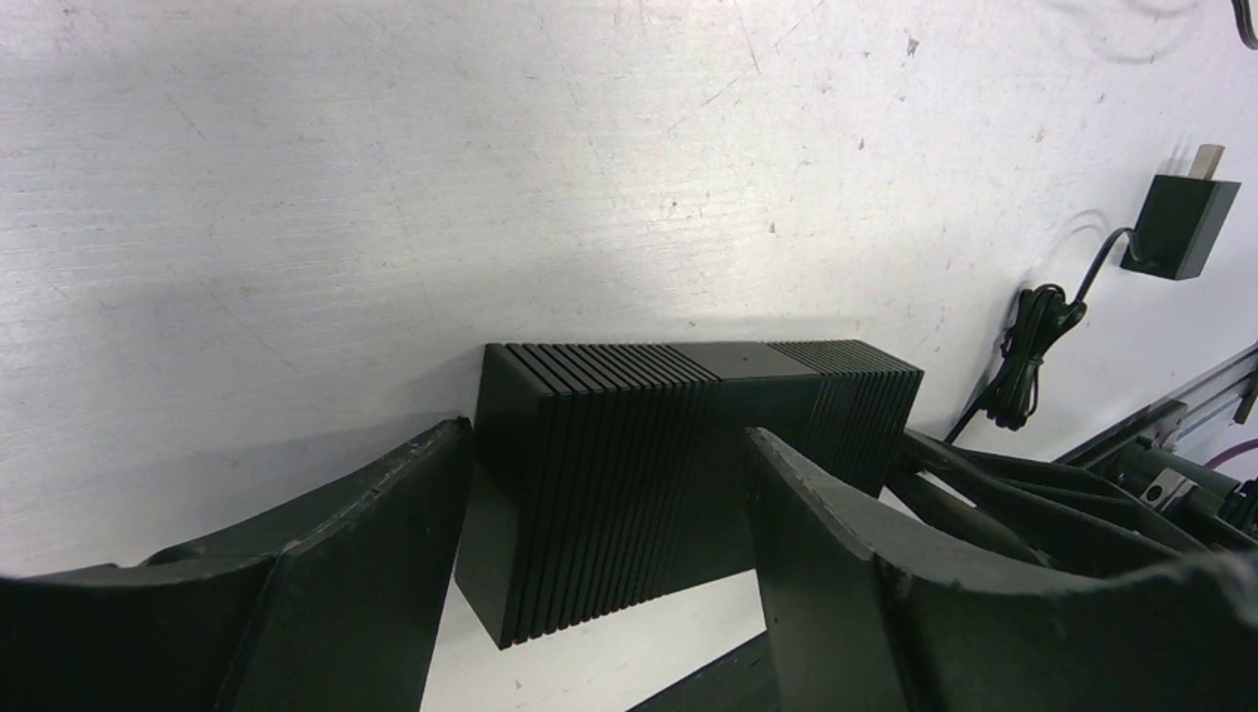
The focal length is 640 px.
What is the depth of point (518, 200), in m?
0.138
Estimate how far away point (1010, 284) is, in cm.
27.4
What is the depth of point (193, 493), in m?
0.124
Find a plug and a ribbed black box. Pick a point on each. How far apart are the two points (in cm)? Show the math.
Plug: pixel (1186, 208), depth ~ 31.7 cm
Ribbed black box: pixel (604, 525), depth ~ 15.2 cm
Offset across the image ~ 30.8 cm
Depth offset = 31.7 - 15.2 = 16.5 cm
Straight-line distance = sqrt(offset across the image**2 + depth offset**2) = sqrt(30.8**2 + 16.5**2) = 34.9 cm
